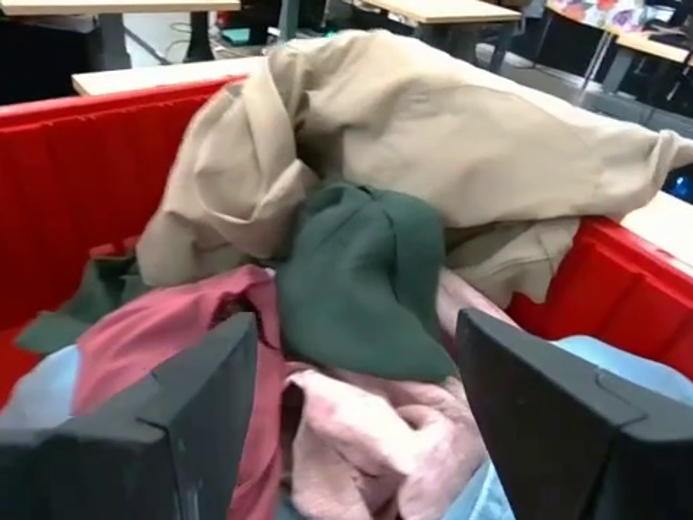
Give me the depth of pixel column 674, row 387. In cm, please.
26 centimetres
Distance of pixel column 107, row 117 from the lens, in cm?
38 centimetres
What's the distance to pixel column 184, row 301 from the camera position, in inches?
11 inches
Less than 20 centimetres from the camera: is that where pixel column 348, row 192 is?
no
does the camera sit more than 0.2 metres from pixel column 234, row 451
no
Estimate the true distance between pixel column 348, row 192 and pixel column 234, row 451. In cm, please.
25 centimetres
